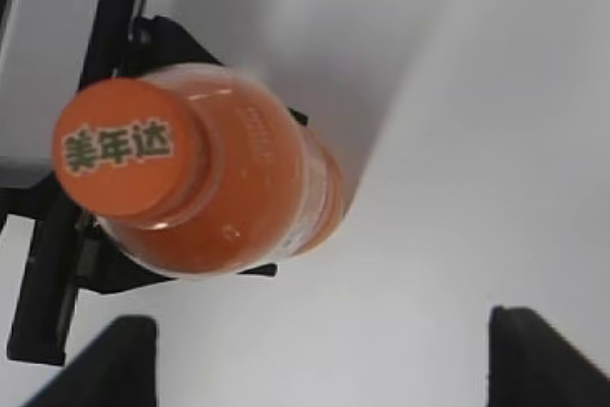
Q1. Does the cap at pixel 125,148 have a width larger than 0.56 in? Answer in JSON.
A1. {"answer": true}

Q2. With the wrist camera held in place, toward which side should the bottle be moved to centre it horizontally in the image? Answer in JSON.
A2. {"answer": "right"}

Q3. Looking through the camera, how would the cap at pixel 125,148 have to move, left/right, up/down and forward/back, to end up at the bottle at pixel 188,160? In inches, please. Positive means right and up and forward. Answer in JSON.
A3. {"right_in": 0.5, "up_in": -0.1, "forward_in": 0.1}

